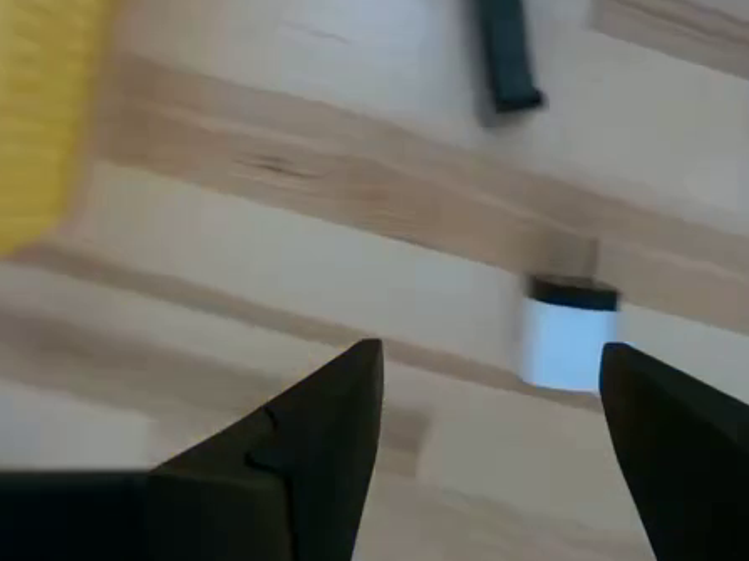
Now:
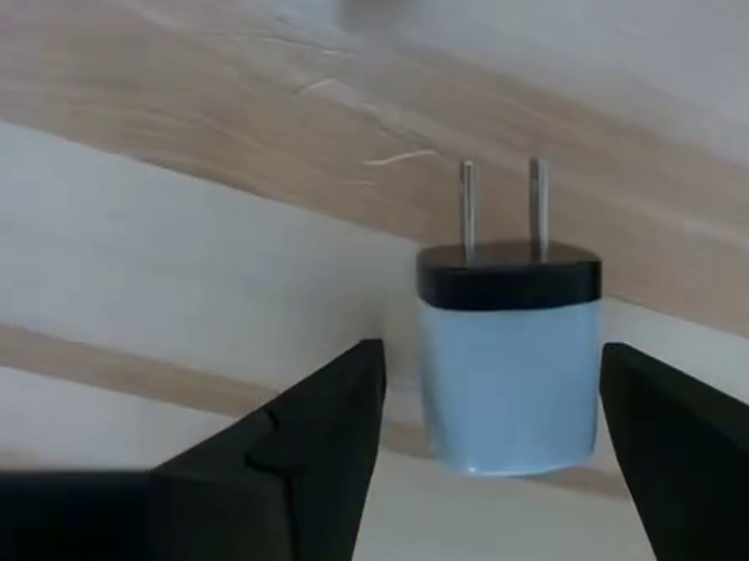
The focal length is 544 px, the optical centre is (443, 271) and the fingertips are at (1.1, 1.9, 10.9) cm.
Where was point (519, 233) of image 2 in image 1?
[583, 274]
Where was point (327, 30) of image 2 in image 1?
[480, 168]
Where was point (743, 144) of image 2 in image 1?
[709, 216]
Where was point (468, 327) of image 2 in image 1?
[557, 316]
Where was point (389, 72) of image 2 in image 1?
[512, 188]
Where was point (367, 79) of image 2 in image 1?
[501, 191]
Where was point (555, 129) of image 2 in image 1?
[603, 214]
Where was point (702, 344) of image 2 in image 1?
[687, 331]
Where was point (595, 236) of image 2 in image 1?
[624, 270]
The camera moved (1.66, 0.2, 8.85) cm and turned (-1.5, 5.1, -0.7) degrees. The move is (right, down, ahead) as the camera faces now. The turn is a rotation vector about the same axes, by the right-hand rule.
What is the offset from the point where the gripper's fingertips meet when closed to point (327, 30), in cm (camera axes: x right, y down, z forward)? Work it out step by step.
In image 1: (480, 168)
Lens distortion: small
Without the rotation = (480, 168) rotated by (1.5, -5.1, 0.7) degrees = (433, 154)
Parallax in y = 154 - 30 = 124 px
Pixels from centre = 154 - 271 = -117 px
Depth = (focal length × move down - pixels from centre × move ahead) / parallax = (544 × 0.2 - (-117) × 8.85) / 124 = (108.8 - (-1035.45)) / 124 = 1144.25 / 124 = 9.2 cm
Right of the camera = (x - centre x) × depth / focal length = (327 - 443) × 9.2 / 544 = -2.0 cm
Down from the camera = (y - centre y) × depth / focal length = (30 - 271) × 9.2 / 544 = -4.1 cm
From the fingertips = (right, down, depth) - fingertips = (-2.0, -4.1, 9.2) - (1.1, 1.9, 10.9) = (-3.1, -6.0, -1.7) cm
Between the fingers? no
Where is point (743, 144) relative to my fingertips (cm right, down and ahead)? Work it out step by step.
In image 1: (709, 216)
Lens distortion: small
Without the rotation = (709, 216) rotated by (1.5, -5.1, 0.7) degrees = (653, 207)
Parallax in x = 653 - 743 = -90 px
Pixels from centre = 653 - 443 = 210 px
Depth = (focal length × move right - pixels from centre × move ahead) / parallax = (544 × 1.66 - 210 × 8.85) / (-90) = (903.04 - 1858.5) / (-90) = -955.46 / (-90) = 10.6 cm
Right of the camera = (x - centre x) × depth / focal length = (743 - 443) × 10.6 / 544 = 5.8 cm
Down from the camera = (y - centre y) × depth / focal length = (144 - 271) × 10.6 / 544 = -2.5 cm
From the fingertips = (right, down, depth) - fingertips = (5.8, -2.5, 10.6) - (1.1, 1.9, 10.9) = (4.7, -4.4, -0.3) cm
Between the fingers? no
